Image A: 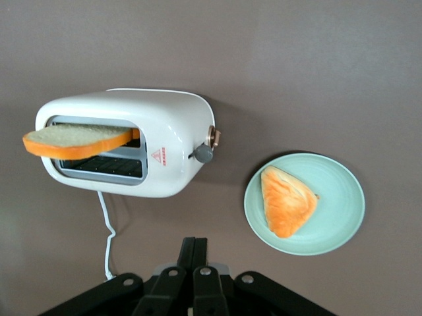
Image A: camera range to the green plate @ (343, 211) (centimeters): 44.3
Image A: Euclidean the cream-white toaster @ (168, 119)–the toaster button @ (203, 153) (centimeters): 6.1
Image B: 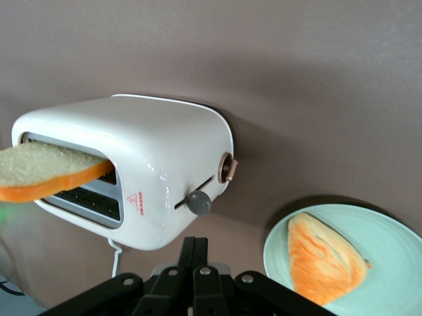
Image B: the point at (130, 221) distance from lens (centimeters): 24.2
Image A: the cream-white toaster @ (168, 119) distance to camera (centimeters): 30.5
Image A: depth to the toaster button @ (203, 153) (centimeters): 32.6
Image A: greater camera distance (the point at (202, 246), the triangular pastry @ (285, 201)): triangular pastry @ (285, 201)
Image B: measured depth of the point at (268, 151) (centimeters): 33.3
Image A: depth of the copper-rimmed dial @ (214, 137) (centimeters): 41.5
